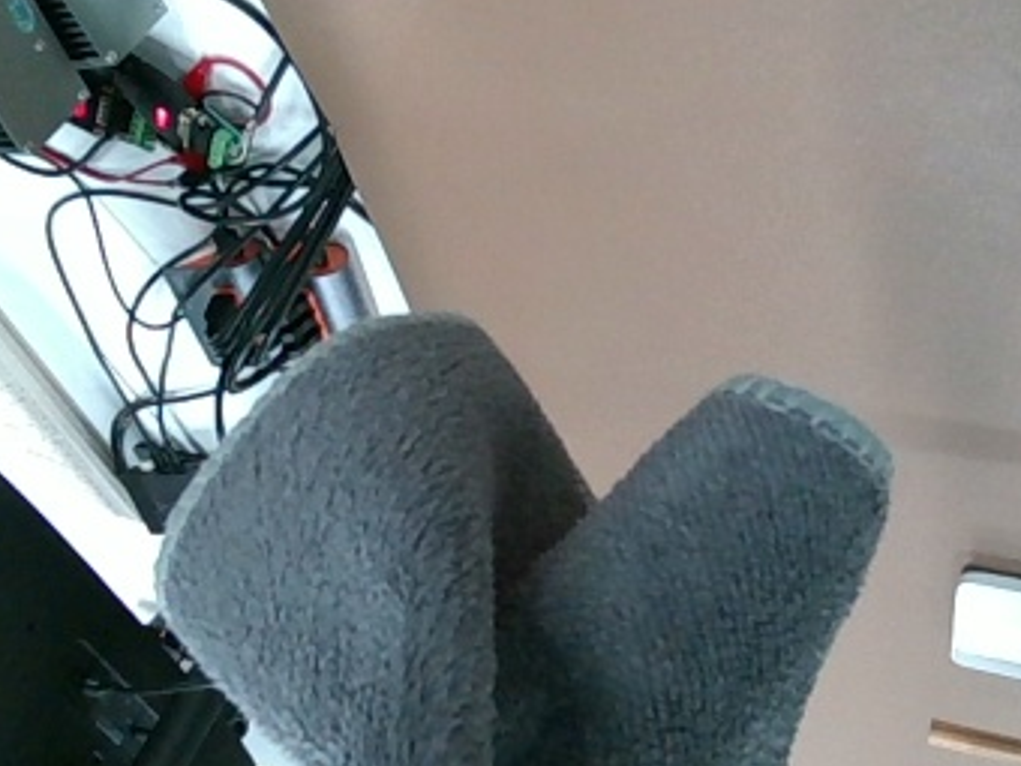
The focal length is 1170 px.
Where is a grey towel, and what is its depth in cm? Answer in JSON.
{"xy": [394, 572], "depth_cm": 15.9}
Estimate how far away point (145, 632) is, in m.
0.927
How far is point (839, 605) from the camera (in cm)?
18.1
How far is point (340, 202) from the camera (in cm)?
60.6
